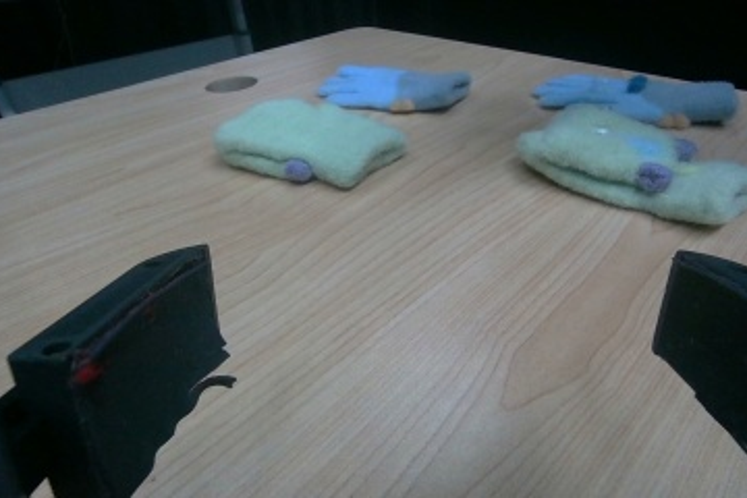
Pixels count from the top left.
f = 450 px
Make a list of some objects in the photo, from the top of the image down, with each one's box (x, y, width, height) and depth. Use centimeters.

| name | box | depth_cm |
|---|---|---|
| blue glove | [317, 66, 154, 46] | 37.1 |
| blue glove | [533, 75, 206, 54] | 31.2 |
| light green fuzzy glove | [214, 100, 191, 89] | 27.2 |

